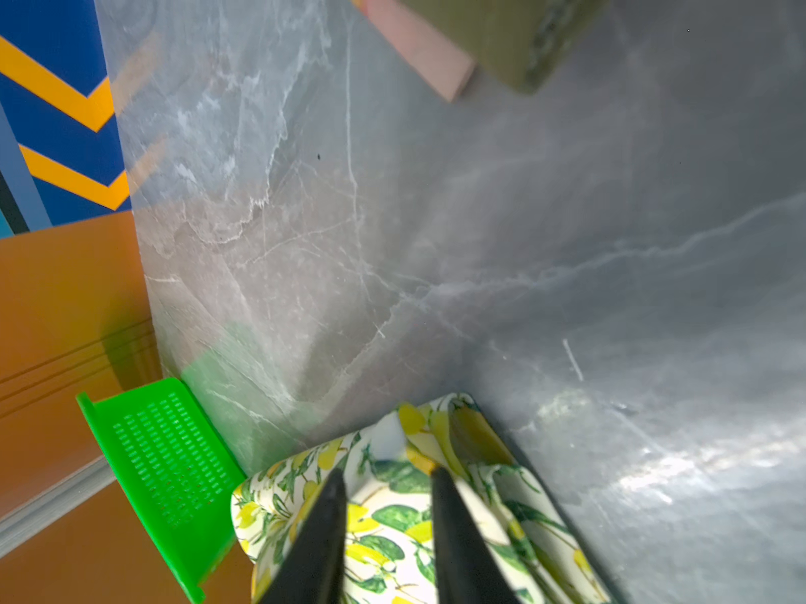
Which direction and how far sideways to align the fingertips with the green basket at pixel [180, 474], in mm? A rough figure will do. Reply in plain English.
To line the gripper up with the green basket, it needs to move 233 millimeters left.
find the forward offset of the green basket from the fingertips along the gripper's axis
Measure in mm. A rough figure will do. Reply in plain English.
The gripper's remaining advance to be level with the green basket is 197 millimeters.
